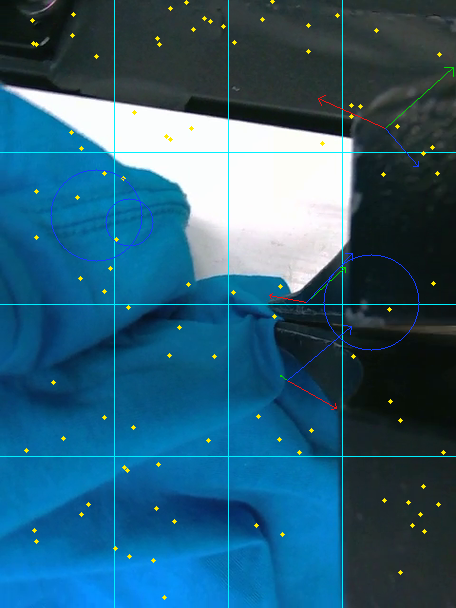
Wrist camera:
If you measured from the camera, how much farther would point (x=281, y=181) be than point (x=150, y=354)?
By about 61mm.
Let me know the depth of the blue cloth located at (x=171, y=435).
Looks like 106mm.
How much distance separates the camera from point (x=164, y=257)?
Somewhere near 111mm.
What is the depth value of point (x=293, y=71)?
190mm, roughly.
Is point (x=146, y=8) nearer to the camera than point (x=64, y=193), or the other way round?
The closer one is point (x=64, y=193).
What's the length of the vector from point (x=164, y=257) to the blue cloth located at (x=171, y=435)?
About 52mm, straight-line.
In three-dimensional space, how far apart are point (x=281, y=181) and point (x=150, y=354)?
The distance is about 108mm.
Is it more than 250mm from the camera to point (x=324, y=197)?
No.
